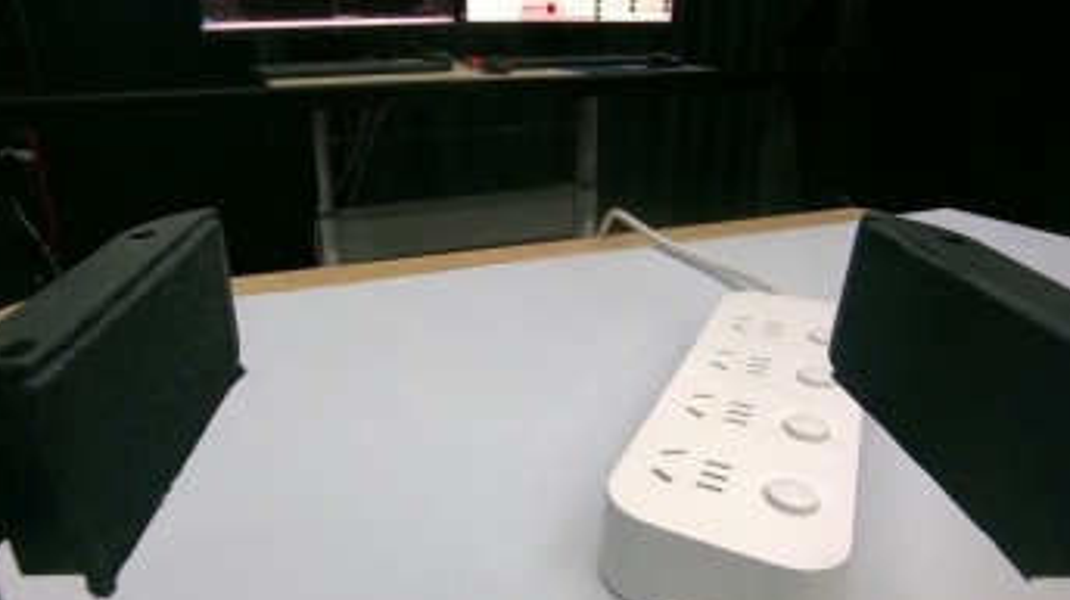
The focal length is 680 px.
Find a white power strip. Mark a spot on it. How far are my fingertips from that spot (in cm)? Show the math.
Where the fingertips would meet: pixel (545, 282), depth ≈ 11.2 cm
White power strip: pixel (729, 505), depth ≈ 19.7 cm
Ahead = object depth - fingertip depth = 19.7 - 11.2 = 8.5 cm
Right of the fingertips ≈ 6.1 cm
Down from the fingertips ≈ 6.7 cm
Total distance = sqrt(ahead^2 + right^2 + down^2) = sqrt(8.5^2 + 6.1^2 + 6.7^2) = 12.4 cm
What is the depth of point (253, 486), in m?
0.259
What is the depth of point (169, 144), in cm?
186.4
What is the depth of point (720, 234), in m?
0.631
